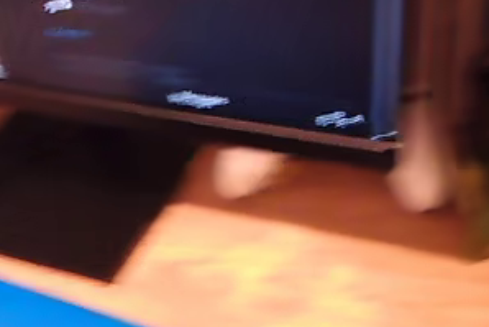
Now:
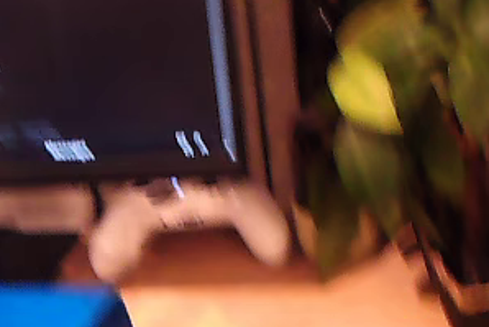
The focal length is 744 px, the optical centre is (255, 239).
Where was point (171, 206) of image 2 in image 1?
hidden
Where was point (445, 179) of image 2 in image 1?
out of view
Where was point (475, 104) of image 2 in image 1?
out of view
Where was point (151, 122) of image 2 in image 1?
[291, 85]
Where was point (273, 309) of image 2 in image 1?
[407, 280]
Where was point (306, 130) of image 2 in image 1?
out of view
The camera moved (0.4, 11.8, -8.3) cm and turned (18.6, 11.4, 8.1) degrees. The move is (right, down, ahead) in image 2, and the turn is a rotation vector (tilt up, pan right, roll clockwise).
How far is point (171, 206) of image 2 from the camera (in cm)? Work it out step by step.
Same point in image 1: hidden, so can't triangulate
Depth by eye ≈ 60.0 cm
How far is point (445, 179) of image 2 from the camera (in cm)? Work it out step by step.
Same point in image 1: out of view, so can't triangulate
Depth by eye ≈ 44.7 cm
